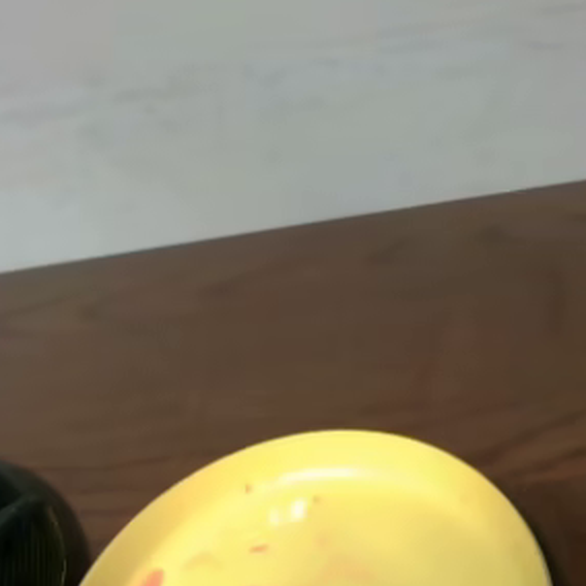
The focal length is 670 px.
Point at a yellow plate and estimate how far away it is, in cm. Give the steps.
Location: (333, 556)
Edge pixels: (104, 550), (539, 550)
Apparent size = 539 - 104 = 435 px
Physical size ≈ 18.7 cm
Depth = focal length × physical size / apparent size = 670 × 18.7 / 435 = 28.8 cm
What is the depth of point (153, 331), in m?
0.518
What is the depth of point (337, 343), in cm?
46.4
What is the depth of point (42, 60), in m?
0.554
